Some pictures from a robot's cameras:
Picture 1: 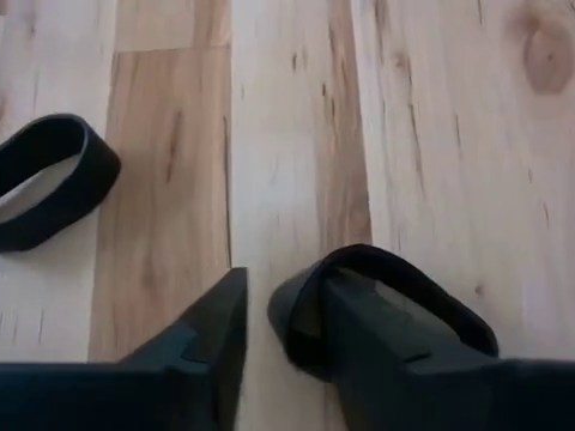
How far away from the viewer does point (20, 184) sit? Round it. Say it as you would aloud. Five inches.
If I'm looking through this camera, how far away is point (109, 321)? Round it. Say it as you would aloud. Four inches.
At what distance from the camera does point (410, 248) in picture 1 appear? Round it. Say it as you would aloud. Five inches.
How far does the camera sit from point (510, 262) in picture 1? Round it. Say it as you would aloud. Five inches.
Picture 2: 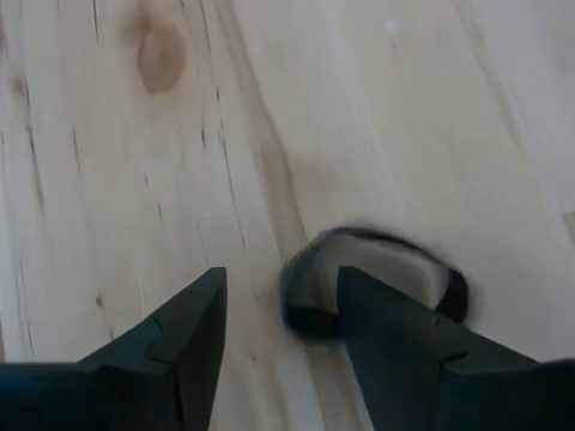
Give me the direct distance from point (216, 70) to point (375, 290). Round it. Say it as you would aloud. Four inches.
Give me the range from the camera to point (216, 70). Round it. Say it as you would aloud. Five inches.
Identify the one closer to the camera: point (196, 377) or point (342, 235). Point (196, 377).
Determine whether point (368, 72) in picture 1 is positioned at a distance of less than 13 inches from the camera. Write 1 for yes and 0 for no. 1
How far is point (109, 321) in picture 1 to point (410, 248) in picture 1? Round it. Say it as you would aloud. Four inches.
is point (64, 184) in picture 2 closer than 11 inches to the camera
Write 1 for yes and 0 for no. 1
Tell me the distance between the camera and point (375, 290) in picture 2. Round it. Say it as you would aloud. Four inches.
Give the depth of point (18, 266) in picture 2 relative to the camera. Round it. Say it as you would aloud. Four inches.
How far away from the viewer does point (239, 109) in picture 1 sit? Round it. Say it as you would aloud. Five inches.
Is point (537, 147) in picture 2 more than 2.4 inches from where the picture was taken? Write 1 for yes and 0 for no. 1
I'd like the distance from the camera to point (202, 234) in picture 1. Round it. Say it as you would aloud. Five inches.
